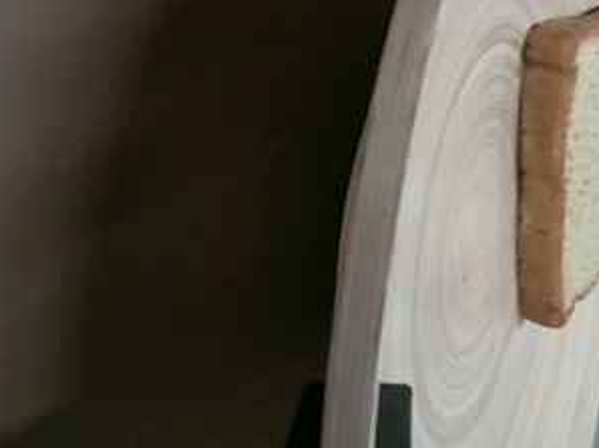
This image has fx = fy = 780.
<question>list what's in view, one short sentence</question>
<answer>A piece of bread, a pale wood-grain surface and black gripper tips at the bottom edge.</answer>
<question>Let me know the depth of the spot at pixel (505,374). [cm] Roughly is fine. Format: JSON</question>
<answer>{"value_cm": 26}</answer>
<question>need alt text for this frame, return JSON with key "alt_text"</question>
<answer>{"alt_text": "Slice of bread on a pale wood-grain surface, with a dark blurry area to the left"}</answer>
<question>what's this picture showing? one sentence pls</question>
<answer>A close, tilted view of a light wood-grain surface with part of a brown-crusted slice of bread on it and a dark, blurry area beside it.</answer>
